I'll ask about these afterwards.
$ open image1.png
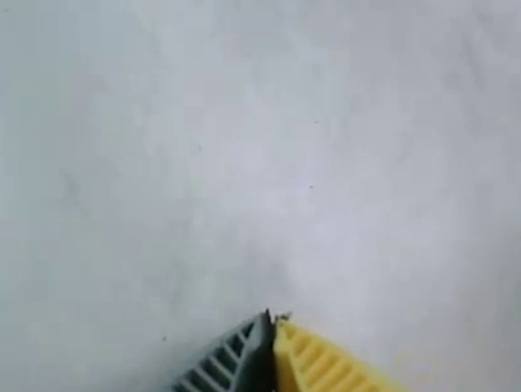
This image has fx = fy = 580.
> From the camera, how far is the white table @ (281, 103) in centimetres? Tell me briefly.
Depth: 16.5 cm.
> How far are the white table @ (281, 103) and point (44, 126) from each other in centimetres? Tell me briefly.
Close to 6.8 cm.
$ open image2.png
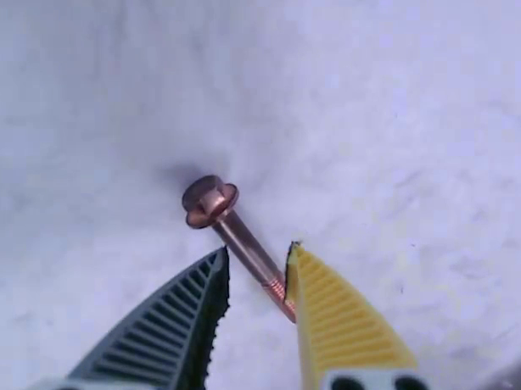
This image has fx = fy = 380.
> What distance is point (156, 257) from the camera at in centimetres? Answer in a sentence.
The depth is 15.6 cm.
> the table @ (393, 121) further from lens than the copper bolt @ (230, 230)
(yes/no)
yes
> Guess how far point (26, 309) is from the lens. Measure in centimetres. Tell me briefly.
15.0 cm or so.
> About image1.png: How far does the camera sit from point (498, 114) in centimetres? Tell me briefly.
Depth: 15.8 cm.
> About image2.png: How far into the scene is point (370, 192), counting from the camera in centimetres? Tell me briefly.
Roughly 17.1 cm from the viewpoint.
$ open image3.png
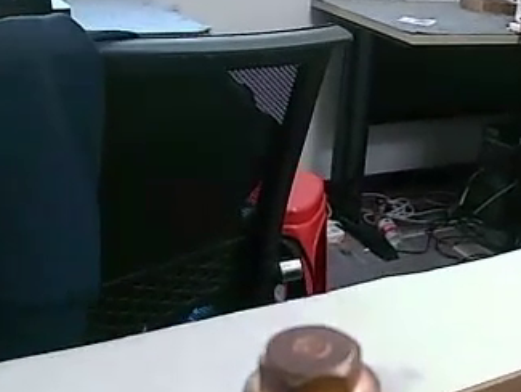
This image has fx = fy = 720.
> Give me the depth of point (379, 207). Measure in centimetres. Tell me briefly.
Estimated at 276.8 cm.
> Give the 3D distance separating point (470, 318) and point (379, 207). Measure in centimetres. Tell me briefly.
221.8 cm
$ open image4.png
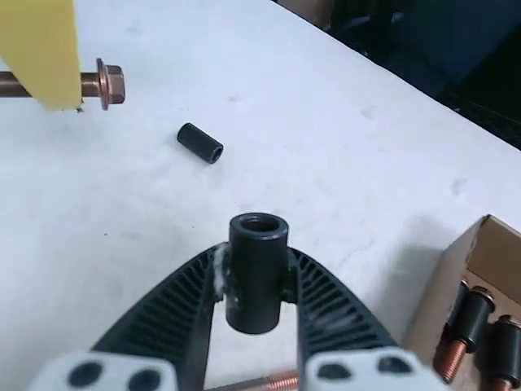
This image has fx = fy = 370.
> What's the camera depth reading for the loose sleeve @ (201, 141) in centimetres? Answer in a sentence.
Its depth is about 28.4 cm.
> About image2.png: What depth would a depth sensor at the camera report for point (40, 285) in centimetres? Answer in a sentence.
I'd say 14.9 cm.
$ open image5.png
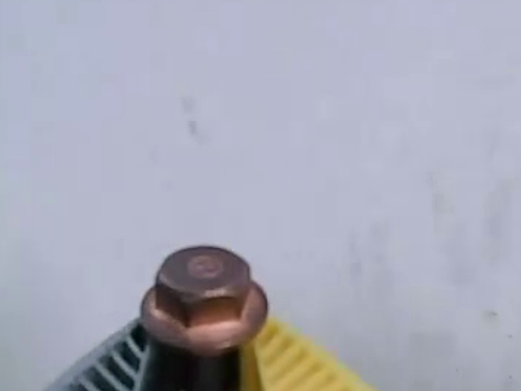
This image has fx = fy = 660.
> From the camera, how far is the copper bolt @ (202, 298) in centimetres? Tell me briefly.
10.9 cm from the camera.
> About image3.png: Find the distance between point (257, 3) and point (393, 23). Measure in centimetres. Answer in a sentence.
That's roughly 45.5 cm.
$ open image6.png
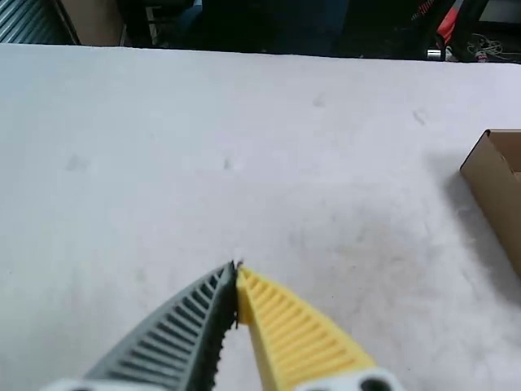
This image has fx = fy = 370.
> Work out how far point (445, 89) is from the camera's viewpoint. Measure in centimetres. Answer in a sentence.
Its depth is about 45.3 cm.
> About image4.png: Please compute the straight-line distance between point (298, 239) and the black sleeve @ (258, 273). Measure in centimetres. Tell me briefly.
Around 15.1 cm.
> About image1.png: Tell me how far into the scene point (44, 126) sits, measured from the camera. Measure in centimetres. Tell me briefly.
About 17.3 cm from the camera.
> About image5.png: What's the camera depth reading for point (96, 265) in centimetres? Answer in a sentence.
That's 30.3 cm.
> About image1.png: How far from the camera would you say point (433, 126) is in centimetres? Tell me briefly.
Looks like 16.0 cm.
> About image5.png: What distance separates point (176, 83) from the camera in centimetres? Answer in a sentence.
That's 34.2 cm.
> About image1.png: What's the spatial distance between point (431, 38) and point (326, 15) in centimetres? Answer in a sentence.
I get 3.1 cm.
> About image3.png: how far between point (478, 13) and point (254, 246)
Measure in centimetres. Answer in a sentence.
I get 178.5 cm.
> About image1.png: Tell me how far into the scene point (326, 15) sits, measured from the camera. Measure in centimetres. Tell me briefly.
About 17.2 cm.
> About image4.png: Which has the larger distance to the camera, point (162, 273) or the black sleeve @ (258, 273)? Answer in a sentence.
Point (162, 273) is the more distant one.
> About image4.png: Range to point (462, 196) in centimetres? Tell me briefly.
34.8 cm or so.
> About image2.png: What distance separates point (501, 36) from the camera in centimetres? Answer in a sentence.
Its depth is about 16.6 cm.
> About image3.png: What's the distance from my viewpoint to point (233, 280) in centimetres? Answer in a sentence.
Point (233, 280) sits about 89.6 cm away.
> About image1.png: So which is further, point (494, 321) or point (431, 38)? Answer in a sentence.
Point (431, 38) is more distant.
